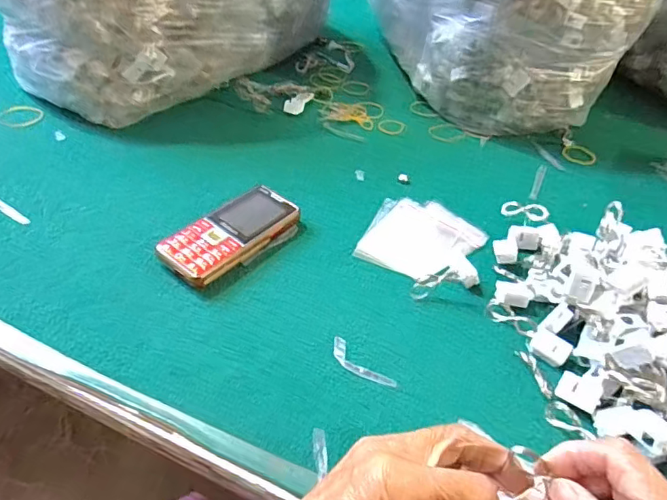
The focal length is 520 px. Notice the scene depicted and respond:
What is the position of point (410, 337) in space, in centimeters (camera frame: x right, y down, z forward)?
(6.1, 6.9, 40.5)

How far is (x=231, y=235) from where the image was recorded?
444 mm

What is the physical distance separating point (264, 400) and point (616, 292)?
0.274 metres

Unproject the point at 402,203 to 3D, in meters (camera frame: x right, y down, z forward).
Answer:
(0.069, -0.047, 0.521)

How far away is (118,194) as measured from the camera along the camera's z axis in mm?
502

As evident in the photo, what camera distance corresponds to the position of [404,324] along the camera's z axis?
414 mm

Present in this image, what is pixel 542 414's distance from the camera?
0.361m

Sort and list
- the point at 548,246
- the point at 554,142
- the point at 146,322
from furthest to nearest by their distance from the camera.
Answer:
the point at 554,142 > the point at 548,246 > the point at 146,322

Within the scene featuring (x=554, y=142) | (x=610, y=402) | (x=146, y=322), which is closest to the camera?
(x=610, y=402)

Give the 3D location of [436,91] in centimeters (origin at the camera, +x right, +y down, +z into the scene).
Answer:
(12.8, -19.5, 63.7)

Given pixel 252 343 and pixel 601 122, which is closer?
pixel 252 343

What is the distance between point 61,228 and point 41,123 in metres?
0.190

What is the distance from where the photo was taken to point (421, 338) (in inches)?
15.98

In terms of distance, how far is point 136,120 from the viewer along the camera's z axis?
22.92 inches

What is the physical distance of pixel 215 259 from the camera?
1.393ft

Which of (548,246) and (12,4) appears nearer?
(548,246)

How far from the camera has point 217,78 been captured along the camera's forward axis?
0.629 meters

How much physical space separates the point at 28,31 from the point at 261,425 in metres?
0.478

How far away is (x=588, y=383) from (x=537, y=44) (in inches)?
14.55

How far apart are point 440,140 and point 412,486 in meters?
0.463

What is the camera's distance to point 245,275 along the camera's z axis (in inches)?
17.31

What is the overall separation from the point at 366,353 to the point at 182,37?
1.324 ft

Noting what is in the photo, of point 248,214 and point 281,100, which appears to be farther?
point 281,100
